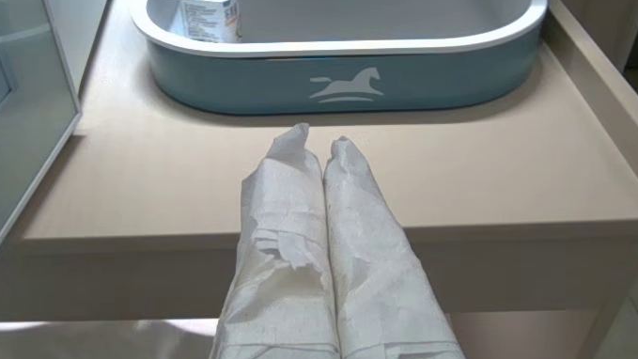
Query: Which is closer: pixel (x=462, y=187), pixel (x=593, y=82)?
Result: Pixel (x=462, y=187).
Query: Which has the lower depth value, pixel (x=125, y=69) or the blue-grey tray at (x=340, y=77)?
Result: The blue-grey tray at (x=340, y=77).
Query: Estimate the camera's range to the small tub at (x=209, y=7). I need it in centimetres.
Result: 51.8 cm.
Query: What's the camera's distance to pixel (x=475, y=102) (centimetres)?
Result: 50.6 cm.
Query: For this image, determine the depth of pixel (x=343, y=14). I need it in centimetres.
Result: 63.9 cm.
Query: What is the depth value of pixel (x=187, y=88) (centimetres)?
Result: 49.7 cm.
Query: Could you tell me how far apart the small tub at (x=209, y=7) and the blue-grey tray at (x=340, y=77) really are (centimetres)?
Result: 13.3 cm.
